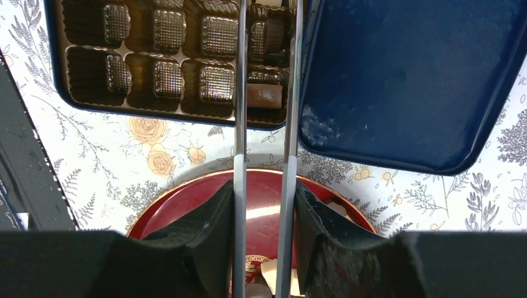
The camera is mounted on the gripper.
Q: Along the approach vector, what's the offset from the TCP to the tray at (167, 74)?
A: 13.2 cm.
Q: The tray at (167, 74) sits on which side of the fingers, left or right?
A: Left.
